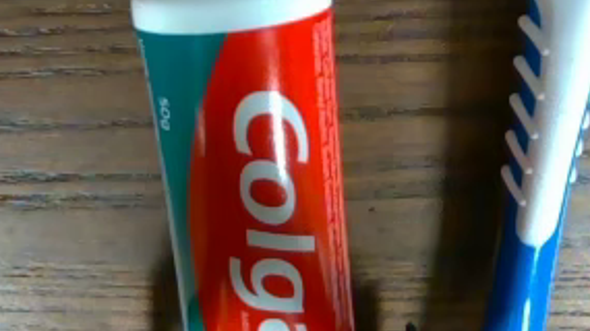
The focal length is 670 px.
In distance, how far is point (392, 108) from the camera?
0.297 feet

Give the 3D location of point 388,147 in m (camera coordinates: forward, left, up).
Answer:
(0.093, -0.013, 0.002)

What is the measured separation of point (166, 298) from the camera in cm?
10.2

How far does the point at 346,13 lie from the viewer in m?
0.09

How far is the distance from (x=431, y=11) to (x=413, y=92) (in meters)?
0.01

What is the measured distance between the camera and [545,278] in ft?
0.30

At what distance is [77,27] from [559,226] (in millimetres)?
69

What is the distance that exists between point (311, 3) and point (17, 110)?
46mm

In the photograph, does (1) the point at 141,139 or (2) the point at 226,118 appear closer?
(2) the point at 226,118

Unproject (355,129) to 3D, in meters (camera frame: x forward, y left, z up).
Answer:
(0.092, -0.008, 0.005)

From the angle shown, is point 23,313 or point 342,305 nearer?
point 342,305

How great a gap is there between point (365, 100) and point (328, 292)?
0.088ft

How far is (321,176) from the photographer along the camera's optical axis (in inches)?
2.93

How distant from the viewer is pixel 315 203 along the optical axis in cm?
7.4

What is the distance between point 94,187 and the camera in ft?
0.31

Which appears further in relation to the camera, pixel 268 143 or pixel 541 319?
pixel 541 319

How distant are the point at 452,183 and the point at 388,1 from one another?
0.088ft

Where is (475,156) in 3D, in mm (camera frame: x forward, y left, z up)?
(93, -24, 1)

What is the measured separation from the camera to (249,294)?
0.249 ft

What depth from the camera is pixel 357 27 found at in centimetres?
8.7
